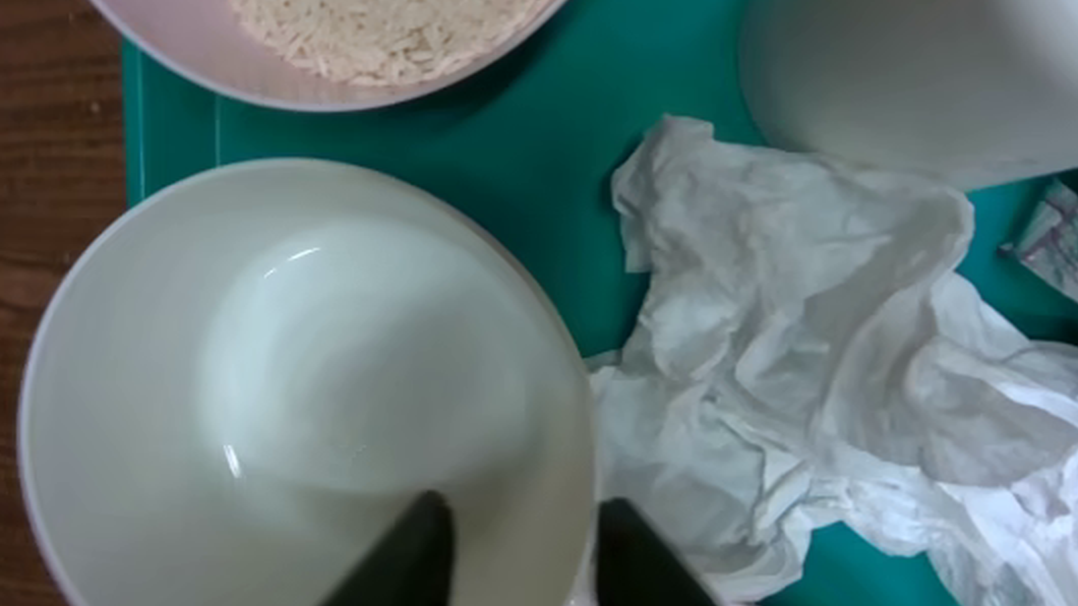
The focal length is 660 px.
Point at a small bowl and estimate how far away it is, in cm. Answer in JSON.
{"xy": [306, 362], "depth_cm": 15.6}
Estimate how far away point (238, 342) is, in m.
0.15
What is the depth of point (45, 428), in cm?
12.6
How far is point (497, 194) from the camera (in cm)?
16.8
